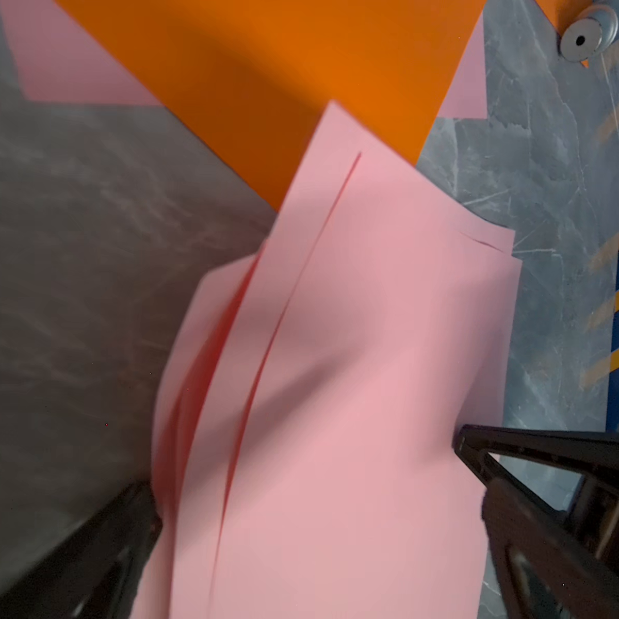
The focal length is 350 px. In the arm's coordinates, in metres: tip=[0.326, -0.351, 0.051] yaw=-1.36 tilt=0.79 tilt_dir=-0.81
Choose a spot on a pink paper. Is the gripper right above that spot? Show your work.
Pink paper: pixel (463, 104)
Going straight down, the gripper lands at: (264, 457)
Gap right in the picture ≈ 0.121 m
Gap up in the picture ≈ 0.140 m
Picture right, in the arm's axes = (cos(yaw), sin(yaw)) = (cos(-1.36), sin(-1.36)) = (0.209, -0.978)
Picture up, in the arm's axes = (-sin(yaw), cos(yaw)) = (0.978, 0.209)
Move = gap right × picture right + gap up × picture up = 0.121 × (0.209, -0.978) + 0.140 × (0.978, 0.209) = (0.162, -0.089) m
Target = tip + move = (0.326, -0.351) + (0.162, -0.089) = (0.488, -0.440) m
Distance to move = √(0.162² + (-0.089)²) = 0.185 m
Lined up (within 0.02 m)? 0.185 ≥ 0.02, so no
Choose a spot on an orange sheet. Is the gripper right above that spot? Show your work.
Orange sheet: pixel (247, 67)
Going straight down, the gripper lands at: (264, 457)
Gap right in the picture ≈ -0.004 m
Gap up in the picture ≈ 0.115 m
Picture right, in the arm's axes = (cos(yaw), sin(yaw)) = (cos(-1.36), sin(-1.36)) = (0.209, -0.978)
Picture up, in the arm's axes = (-sin(yaw), cos(yaw)) = (0.978, 0.209)
Move = gap right × picture right + gap up × picture up = -0.004 × (0.209, -0.978) + 0.115 × (0.978, 0.209) = (0.112, 0.028) m
Target = tip + move = (0.326, -0.351) + (0.112, 0.028) = (0.438, -0.323) m
Distance to move = √(0.112² + 0.028²) = 0.115 m
Lined up (within 0.02 m)? 0.115 ≥ 0.02, so no
